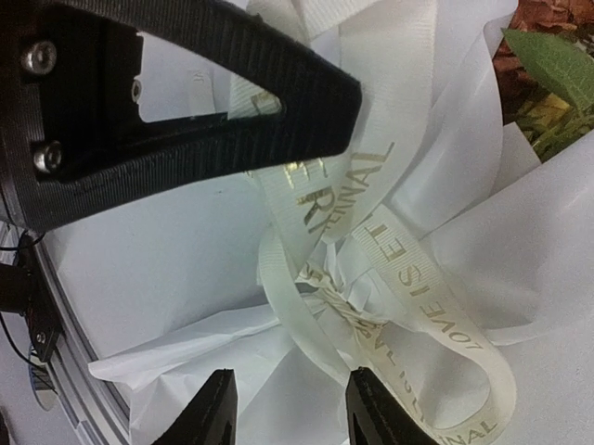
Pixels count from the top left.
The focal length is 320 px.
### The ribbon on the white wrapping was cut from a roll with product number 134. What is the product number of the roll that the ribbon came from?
The ribbon came from a roll with product number 134.

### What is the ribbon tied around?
Gathered white wrapping

### How far from the spot at pixel (109,367) is the ribbon at pixel (371,222)?
approximately 17.7 centimeters

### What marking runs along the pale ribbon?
Gold-coloured lettering

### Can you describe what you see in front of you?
A cream ribbon with printed words is tied in a bow around white, paper-like wrapping. Green leaves and something reddish-brown show at the top right, and black gripper parts reach in from the upper left and the bottom edge. A metallic rail and a dark cable are visible at the lower left.

### Compute the depth of the ribbon at pixel (371,222) in camera coordinates.
approximately 10.8 centimeters

### need distance the spot at pixel (168,328) to the spot at pixel (365,320)
approximately 17.6 centimeters

